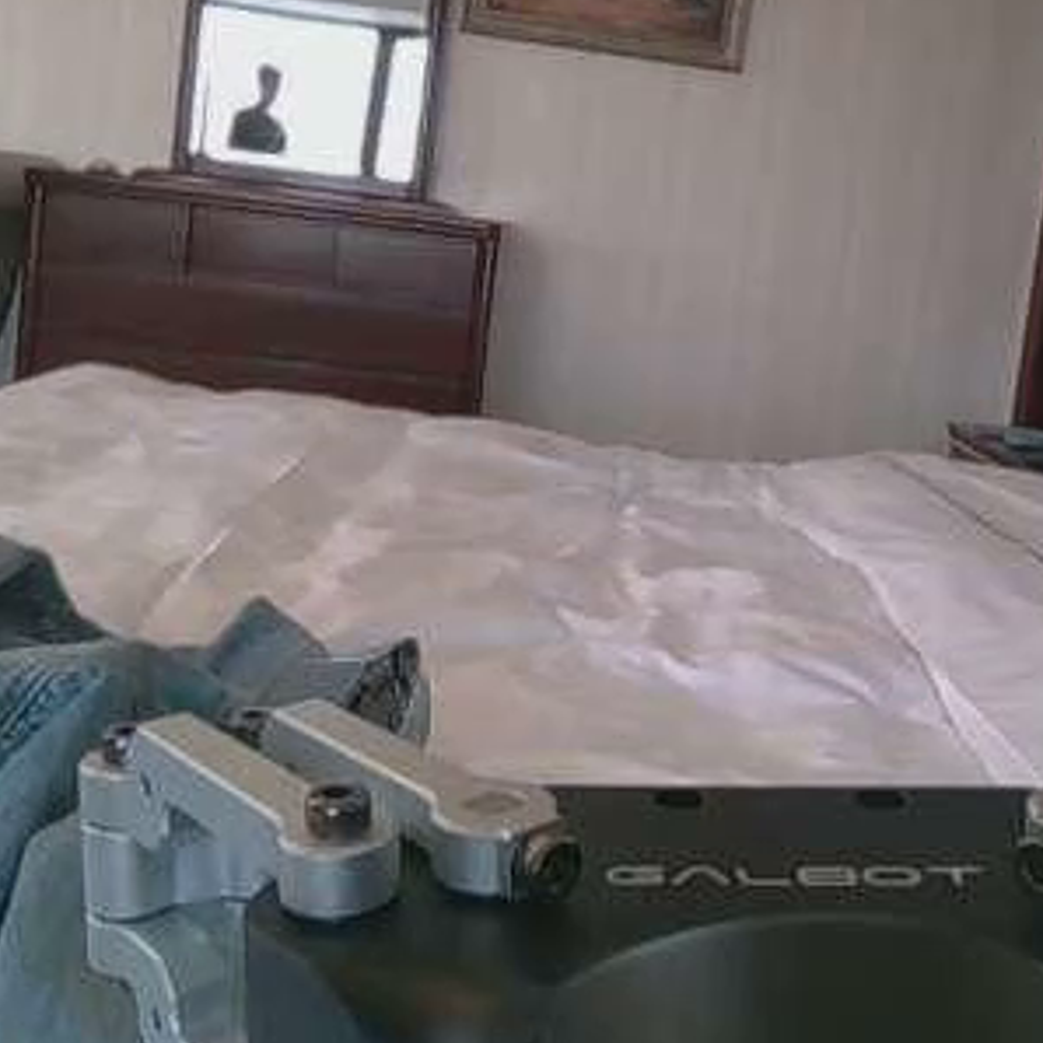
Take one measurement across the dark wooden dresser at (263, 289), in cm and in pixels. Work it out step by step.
Physical size: about 112.3 cm
Edge pixels: (30, 267), (486, 310)
Size in pixels = sqrt((486 - 30)^2 + (310 - 267)^2) = 458 px
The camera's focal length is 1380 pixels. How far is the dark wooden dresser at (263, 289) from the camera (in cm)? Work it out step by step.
Distance from the camera = focal length * physical size / size in pixels = 1380 * 112.3 / 458 = 338.4 cm
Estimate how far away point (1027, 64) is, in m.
4.047
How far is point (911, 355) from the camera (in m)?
4.099
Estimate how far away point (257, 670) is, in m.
0.792
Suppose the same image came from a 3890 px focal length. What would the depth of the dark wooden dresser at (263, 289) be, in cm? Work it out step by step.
Distance from the camera = focal length * physical size / size in pixels = 3890 * 112.3 / 458 = 953.8 cm
